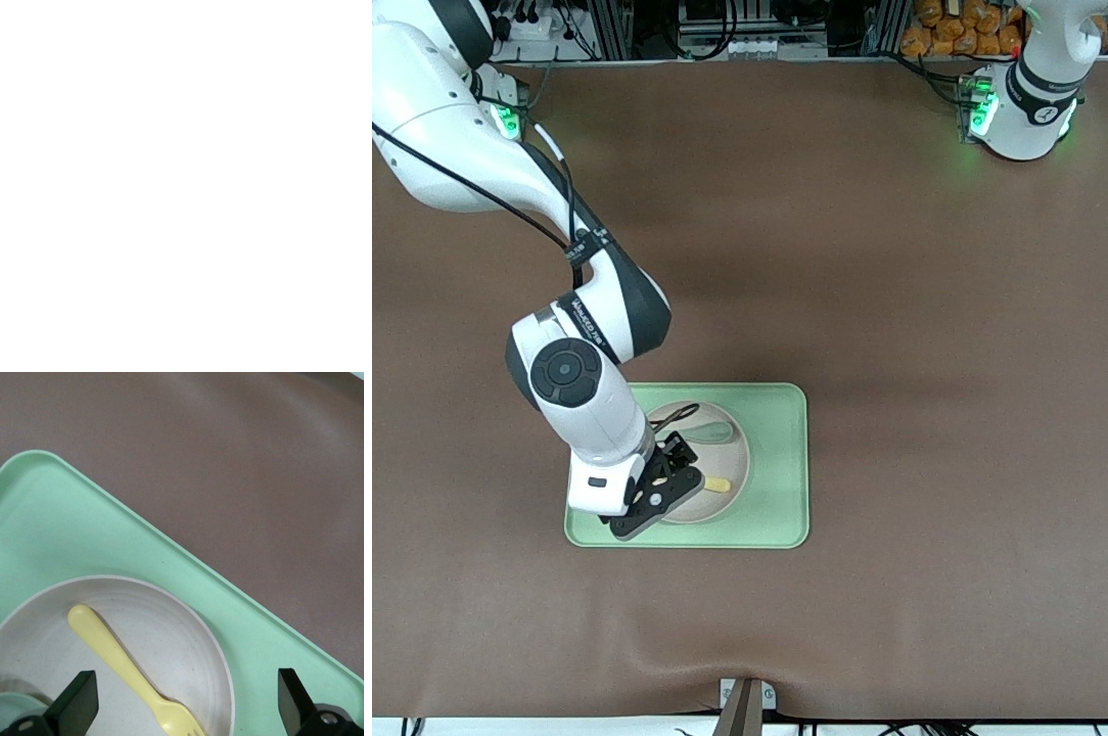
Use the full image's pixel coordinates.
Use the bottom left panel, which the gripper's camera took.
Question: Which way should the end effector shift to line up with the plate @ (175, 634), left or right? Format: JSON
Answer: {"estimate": "left"}

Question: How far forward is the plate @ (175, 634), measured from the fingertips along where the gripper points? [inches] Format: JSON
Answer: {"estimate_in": 3.6}

